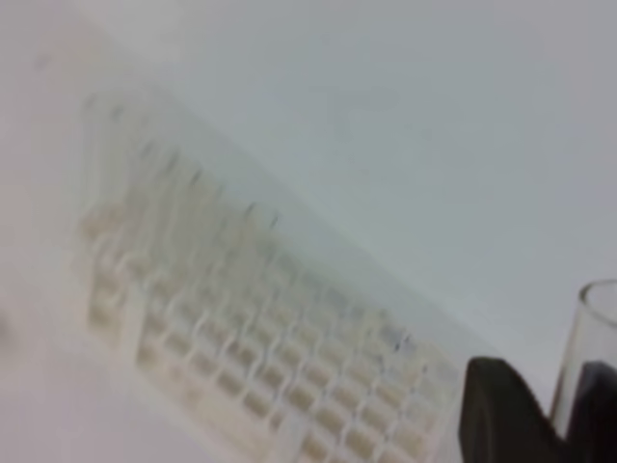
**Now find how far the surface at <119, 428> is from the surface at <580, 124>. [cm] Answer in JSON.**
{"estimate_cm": 29.6}

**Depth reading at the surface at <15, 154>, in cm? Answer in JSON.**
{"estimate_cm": 46.2}

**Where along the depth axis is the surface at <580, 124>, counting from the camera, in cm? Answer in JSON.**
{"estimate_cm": 28.0}

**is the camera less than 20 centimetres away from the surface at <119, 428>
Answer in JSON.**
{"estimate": false}

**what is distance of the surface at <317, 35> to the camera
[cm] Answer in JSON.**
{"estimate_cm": 38.4}

